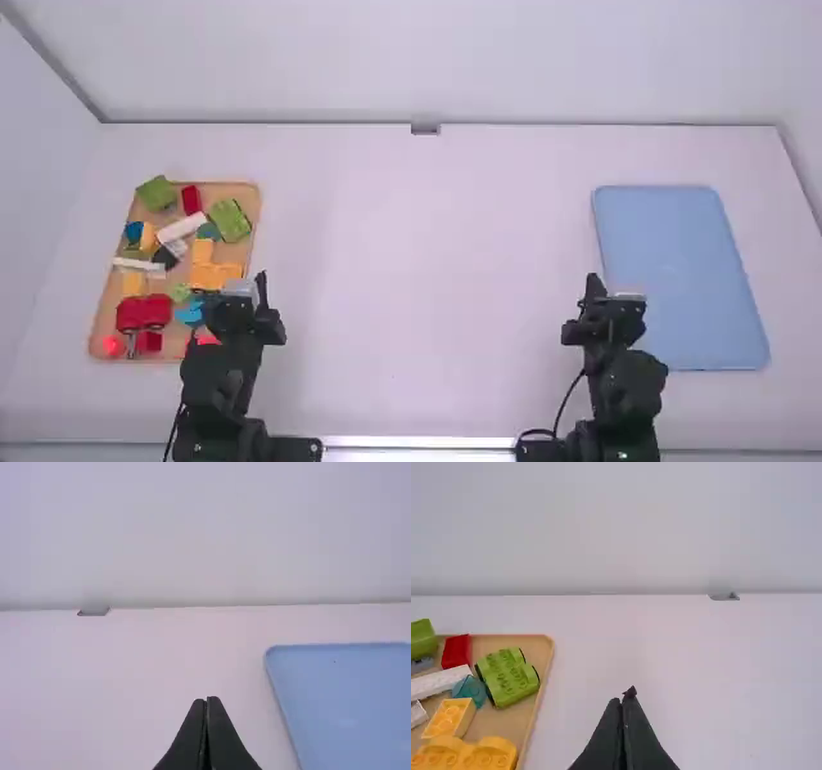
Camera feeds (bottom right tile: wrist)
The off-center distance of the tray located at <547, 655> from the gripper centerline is 4.6 in left.
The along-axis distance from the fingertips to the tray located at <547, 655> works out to 10.1 in.
